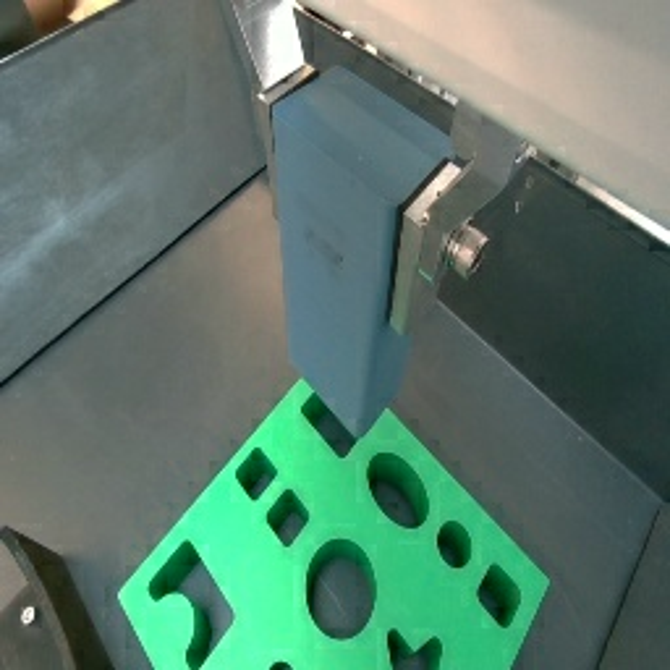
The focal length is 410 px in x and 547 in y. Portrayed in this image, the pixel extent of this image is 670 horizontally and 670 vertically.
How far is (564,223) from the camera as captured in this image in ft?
1.082

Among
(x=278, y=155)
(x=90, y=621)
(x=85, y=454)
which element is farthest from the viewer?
(x=85, y=454)

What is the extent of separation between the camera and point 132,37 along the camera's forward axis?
473mm

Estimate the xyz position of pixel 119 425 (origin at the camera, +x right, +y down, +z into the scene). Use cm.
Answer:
(-21.2, 6.9, 41.2)

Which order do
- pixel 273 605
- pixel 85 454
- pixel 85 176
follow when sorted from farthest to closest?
1. pixel 85 176
2. pixel 85 454
3. pixel 273 605

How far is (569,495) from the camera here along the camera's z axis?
0.376 meters

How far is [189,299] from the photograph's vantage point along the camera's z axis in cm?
47.9

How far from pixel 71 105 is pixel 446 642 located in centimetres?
53.4

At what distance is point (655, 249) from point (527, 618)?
0.220 metres

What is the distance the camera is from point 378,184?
0.111 meters

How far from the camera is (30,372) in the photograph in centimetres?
43.9

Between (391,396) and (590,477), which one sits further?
(590,477)

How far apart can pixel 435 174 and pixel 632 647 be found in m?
0.352

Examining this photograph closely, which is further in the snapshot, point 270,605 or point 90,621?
point 90,621

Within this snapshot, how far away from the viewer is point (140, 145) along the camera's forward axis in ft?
1.614

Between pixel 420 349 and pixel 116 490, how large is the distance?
323mm

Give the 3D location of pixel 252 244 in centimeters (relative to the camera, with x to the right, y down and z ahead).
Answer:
(-9.4, -8.5, 51.4)

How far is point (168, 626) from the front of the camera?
29.1 cm

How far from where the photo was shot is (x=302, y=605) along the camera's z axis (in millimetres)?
296

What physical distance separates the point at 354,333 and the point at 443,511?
8.69 inches

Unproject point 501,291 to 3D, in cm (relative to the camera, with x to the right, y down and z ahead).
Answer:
(17.2, -3.2, 40.4)

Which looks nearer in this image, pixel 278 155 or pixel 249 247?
pixel 278 155

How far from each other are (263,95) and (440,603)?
28.2 centimetres
